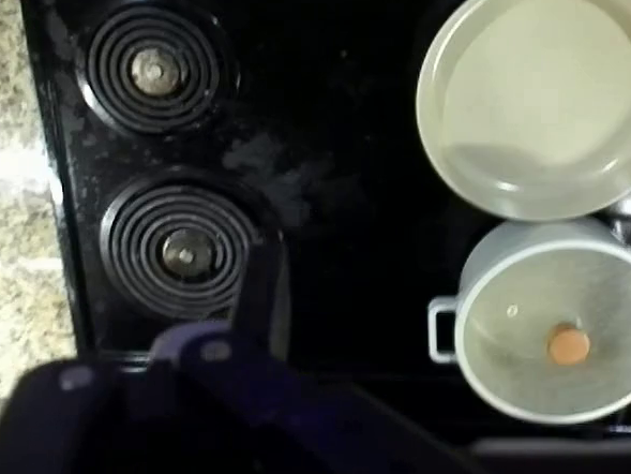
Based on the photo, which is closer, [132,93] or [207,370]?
[207,370]

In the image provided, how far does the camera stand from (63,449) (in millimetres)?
96

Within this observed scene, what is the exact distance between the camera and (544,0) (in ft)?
2.306

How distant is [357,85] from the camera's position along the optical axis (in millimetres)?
738

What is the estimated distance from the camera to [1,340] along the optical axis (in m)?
0.962

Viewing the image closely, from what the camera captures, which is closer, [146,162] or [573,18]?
[573,18]

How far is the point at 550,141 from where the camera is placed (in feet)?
2.538

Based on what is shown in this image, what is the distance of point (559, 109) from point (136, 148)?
0.418m

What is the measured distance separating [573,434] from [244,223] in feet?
1.773

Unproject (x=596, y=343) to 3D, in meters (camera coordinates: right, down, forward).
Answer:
(0.335, 0.127, 0.927)

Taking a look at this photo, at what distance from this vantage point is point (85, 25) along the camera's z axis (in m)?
0.727

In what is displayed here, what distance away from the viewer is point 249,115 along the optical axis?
75.8cm

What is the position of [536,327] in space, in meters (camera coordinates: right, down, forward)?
(0.264, 0.108, 0.932)

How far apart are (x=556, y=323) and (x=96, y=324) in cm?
52.7

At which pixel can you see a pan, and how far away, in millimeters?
(541,83), 742 millimeters

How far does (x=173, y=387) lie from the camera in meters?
0.114

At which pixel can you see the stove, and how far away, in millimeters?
[330,136], 766 millimeters

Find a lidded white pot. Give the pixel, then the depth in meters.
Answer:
(568,340), 0.926 meters

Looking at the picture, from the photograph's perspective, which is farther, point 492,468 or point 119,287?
point 119,287

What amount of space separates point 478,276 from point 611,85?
0.784 ft
